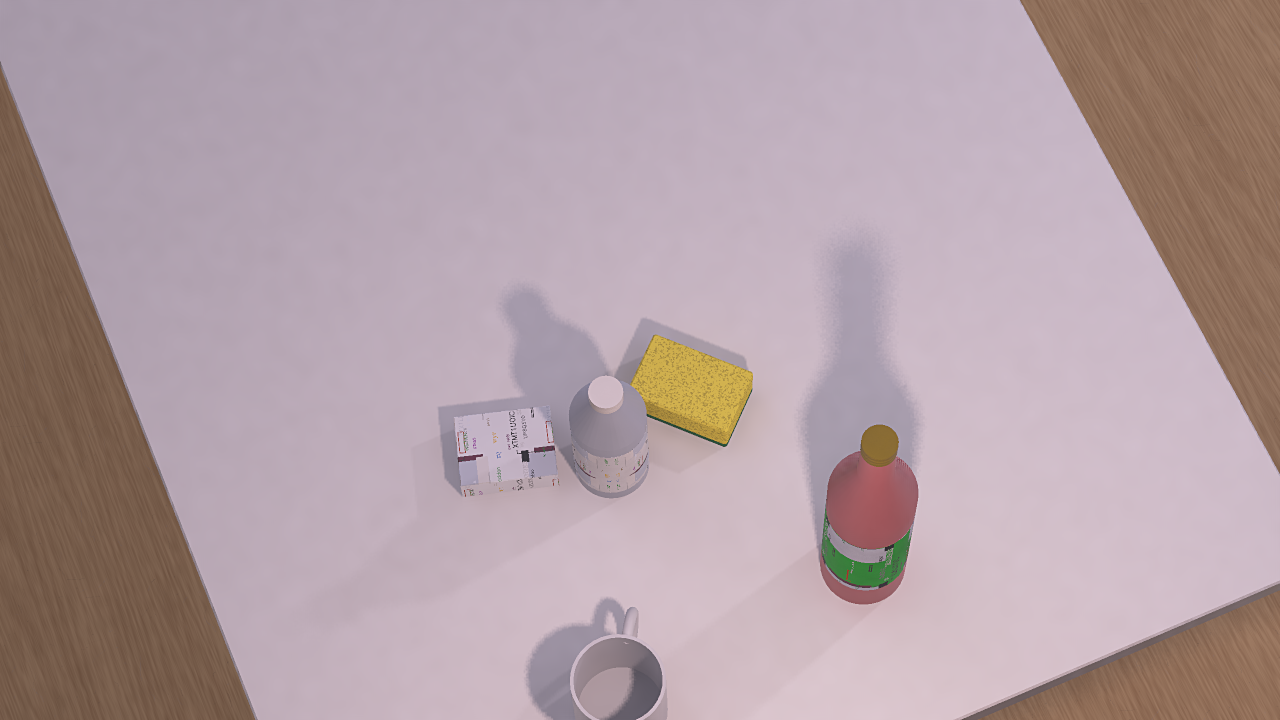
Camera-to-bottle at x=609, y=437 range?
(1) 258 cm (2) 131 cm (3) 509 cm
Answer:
1
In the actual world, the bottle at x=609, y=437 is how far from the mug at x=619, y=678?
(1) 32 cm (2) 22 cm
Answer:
2
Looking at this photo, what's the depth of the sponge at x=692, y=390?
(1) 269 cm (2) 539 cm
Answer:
1
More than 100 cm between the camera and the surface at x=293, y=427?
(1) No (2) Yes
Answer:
2
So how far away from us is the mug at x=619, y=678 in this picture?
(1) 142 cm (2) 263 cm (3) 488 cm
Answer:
2
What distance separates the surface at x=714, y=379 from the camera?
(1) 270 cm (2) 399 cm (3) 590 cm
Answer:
1
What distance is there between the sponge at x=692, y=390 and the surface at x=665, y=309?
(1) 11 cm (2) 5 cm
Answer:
1
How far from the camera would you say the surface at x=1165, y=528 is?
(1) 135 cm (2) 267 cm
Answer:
2
